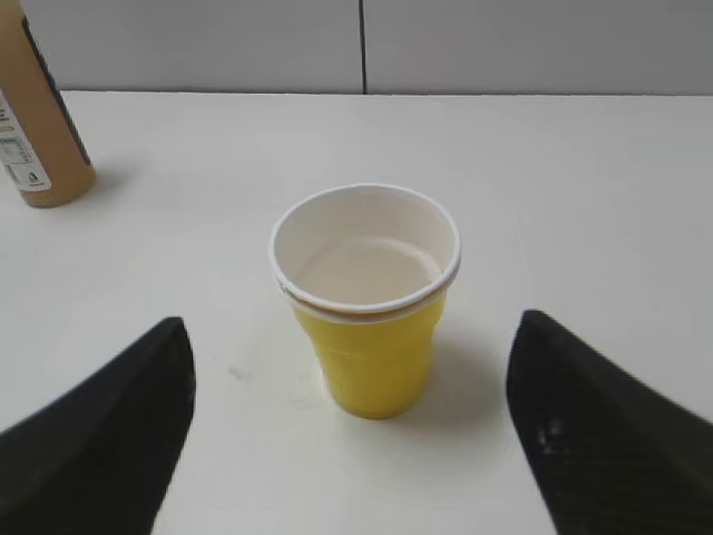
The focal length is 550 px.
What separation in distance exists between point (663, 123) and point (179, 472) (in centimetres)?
38.1

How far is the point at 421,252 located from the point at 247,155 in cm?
22.1

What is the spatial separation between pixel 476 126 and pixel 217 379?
0.873 ft

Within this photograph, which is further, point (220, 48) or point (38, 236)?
point (220, 48)

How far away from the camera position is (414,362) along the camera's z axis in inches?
8.28

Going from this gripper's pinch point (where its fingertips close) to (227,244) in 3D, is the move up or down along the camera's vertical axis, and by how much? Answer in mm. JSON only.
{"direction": "up", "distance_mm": 27}

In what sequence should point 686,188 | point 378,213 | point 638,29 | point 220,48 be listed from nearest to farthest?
1. point 378,213
2. point 686,188
3. point 638,29
4. point 220,48

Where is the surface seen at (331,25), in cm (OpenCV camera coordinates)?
(-2.2, -17.6, 43.5)

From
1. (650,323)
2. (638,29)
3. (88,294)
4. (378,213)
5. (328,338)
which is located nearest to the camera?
(328,338)

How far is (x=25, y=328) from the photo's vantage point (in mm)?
290

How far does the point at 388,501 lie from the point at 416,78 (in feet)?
1.12

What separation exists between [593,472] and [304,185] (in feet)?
0.99

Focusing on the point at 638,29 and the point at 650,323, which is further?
the point at 638,29

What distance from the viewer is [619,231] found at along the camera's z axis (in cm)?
31.1

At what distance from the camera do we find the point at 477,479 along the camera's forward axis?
0.21 metres

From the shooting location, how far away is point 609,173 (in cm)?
35.3

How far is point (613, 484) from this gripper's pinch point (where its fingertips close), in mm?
57

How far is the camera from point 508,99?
1.438 ft

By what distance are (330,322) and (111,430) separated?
3.92 inches

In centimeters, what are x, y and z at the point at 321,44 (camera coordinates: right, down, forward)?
(-3.0, -16.5, 44.7)

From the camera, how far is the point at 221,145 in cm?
41.8

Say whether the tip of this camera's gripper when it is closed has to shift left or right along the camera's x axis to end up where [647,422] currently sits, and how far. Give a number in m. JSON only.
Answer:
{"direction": "right", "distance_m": 0.042}

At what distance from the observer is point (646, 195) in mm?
334

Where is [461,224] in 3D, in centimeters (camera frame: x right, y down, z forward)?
(6.1, -1.4, 32.6)

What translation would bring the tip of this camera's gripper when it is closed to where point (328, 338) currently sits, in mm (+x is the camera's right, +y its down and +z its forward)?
(-10, 6, 69)

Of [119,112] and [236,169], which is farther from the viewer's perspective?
[119,112]

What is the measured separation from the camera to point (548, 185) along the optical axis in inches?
13.73
